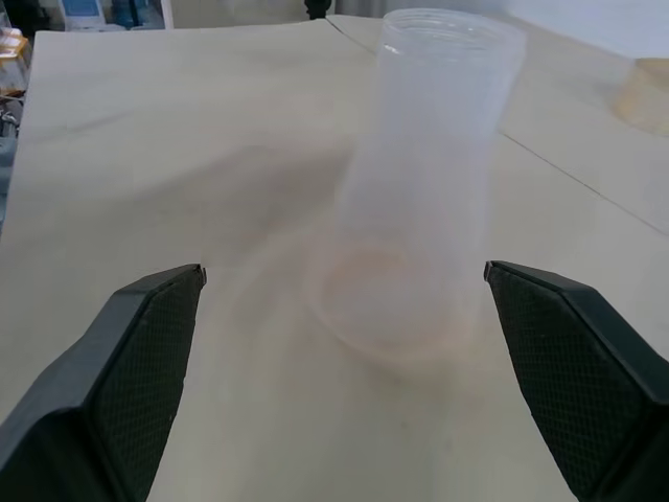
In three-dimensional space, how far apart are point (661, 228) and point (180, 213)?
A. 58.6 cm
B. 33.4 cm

B. 33.4 cm

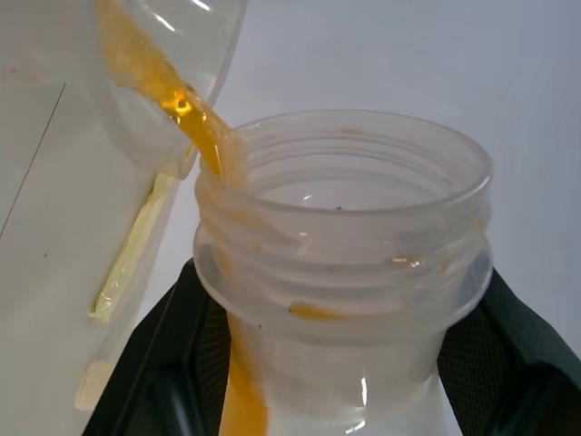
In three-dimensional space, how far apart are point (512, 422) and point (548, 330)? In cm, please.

1.8 cm

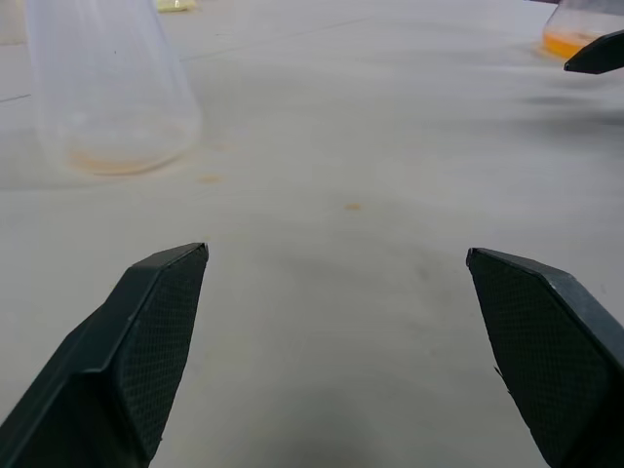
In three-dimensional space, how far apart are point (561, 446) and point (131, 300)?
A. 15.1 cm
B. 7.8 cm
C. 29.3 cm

B. 7.8 cm

